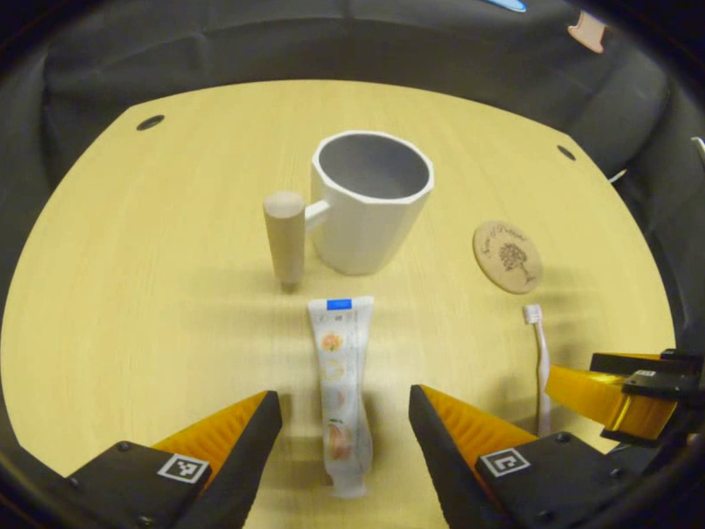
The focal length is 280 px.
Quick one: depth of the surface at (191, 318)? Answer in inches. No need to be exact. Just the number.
7
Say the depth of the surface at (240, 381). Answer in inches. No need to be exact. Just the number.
7
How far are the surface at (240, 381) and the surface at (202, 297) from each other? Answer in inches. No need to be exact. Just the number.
3
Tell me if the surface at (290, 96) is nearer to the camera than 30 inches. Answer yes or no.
yes
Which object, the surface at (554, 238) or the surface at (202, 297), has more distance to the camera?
surface at (554, 238)
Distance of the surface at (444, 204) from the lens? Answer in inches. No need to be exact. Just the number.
11
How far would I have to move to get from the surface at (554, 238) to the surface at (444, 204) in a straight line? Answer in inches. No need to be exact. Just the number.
7
